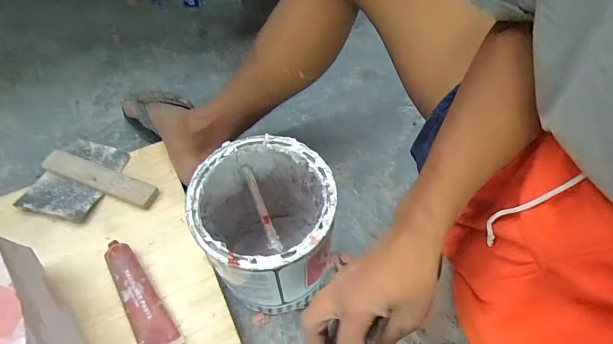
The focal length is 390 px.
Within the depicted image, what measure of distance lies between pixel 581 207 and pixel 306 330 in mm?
254

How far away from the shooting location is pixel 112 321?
527mm

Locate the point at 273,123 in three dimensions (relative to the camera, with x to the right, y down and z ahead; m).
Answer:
(-0.064, -0.094, 0.756)

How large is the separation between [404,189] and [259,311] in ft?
1.047

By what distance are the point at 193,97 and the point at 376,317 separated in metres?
0.638

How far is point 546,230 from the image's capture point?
348 mm

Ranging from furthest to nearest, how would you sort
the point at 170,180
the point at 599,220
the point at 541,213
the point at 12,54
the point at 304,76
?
the point at 12,54 → the point at 170,180 → the point at 304,76 → the point at 541,213 → the point at 599,220

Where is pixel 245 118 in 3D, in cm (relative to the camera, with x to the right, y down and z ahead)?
(-9.5, -8.4, 61.3)

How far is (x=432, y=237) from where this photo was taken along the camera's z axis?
0.330 m

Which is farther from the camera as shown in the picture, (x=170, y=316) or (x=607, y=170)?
(x=170, y=316)

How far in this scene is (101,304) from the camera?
542 millimetres

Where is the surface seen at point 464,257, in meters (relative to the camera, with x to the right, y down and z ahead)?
(0.170, 0.092, 0.420)

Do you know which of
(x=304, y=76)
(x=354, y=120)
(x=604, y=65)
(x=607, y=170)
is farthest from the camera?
(x=354, y=120)

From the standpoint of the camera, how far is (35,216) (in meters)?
0.600

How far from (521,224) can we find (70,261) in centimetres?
58.7

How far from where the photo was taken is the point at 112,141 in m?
0.758

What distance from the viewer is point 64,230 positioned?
1.938 ft

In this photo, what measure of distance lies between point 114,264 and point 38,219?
0.554 ft

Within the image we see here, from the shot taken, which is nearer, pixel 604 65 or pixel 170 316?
pixel 604 65

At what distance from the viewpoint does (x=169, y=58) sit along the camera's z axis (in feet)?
2.919

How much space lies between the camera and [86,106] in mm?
817

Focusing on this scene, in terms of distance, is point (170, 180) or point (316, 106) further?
point (316, 106)

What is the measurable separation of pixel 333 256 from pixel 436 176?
302 mm
